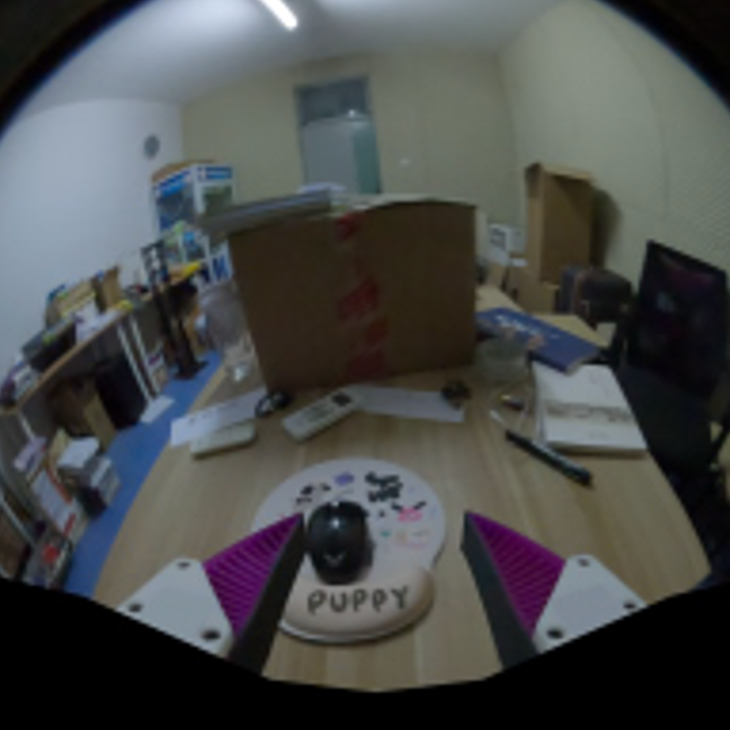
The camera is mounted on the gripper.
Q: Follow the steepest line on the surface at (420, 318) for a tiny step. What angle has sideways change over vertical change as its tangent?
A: 0 degrees
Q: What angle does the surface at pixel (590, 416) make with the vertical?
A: 89 degrees
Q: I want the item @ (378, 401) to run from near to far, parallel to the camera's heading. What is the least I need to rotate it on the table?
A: 63 degrees
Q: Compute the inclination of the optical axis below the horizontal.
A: 28 degrees
